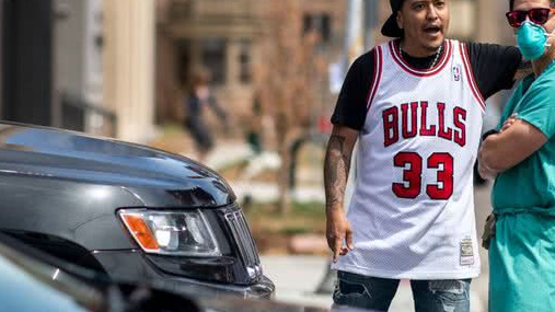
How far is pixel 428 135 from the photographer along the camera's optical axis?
525cm

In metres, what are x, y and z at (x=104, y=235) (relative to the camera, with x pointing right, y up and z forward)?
(-0.68, -0.31, 5.17)

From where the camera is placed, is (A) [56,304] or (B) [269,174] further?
(B) [269,174]

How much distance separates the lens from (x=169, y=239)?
5306mm

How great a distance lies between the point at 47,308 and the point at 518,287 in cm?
223

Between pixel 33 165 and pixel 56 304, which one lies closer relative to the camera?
pixel 56 304

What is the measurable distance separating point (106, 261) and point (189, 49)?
138 feet

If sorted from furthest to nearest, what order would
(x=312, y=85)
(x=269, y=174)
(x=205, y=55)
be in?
(x=205, y=55)
(x=269, y=174)
(x=312, y=85)

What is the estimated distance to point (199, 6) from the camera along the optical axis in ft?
152

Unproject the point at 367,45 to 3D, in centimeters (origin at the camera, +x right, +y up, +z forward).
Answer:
(74, 91, 1090)

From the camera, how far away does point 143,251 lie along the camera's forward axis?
5.22m

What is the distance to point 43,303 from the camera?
10.2ft

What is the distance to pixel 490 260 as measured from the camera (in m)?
4.98

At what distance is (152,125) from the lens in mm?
41425

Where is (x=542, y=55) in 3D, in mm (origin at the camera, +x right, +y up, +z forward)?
(998, 379, 4968)

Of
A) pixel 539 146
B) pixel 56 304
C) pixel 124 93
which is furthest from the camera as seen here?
pixel 124 93

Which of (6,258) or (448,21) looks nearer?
(6,258)

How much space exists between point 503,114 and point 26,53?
1336 centimetres

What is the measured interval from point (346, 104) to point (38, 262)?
2139mm

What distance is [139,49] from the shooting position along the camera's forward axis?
33.5 metres

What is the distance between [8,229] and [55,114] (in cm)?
1312

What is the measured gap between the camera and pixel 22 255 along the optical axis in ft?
11.3

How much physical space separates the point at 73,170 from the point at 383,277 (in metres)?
1.30
